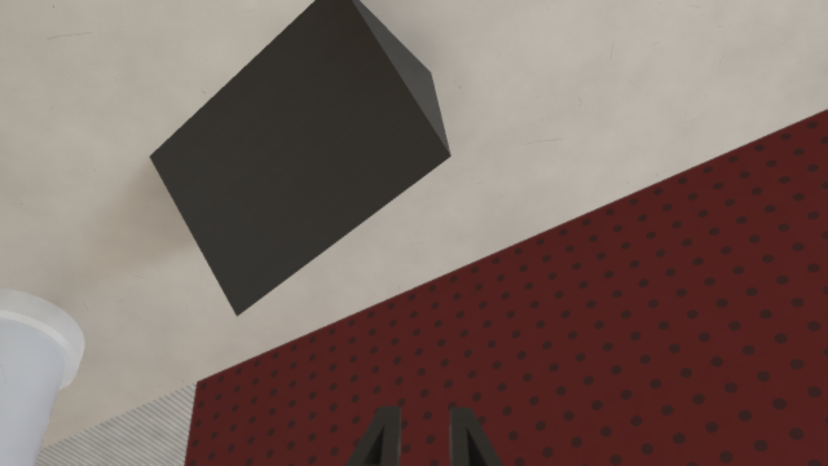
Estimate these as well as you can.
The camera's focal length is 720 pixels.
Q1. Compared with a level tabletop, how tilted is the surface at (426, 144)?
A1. Approx. 47 deg

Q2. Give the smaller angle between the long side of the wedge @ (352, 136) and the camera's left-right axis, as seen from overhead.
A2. Approx. 41 deg

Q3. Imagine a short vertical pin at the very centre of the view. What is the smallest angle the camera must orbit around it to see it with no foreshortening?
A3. Approx. 48 deg

